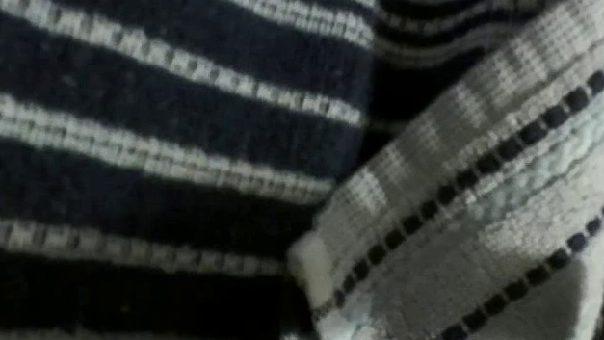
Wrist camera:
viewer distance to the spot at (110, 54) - 13.2 centimetres.
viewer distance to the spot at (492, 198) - 14.8 centimetres.
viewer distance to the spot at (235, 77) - 15.1 centimetres.
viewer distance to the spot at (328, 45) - 16.5 centimetres.
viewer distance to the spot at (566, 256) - 14.7 centimetres.
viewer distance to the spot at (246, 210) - 15.1 centimetres.
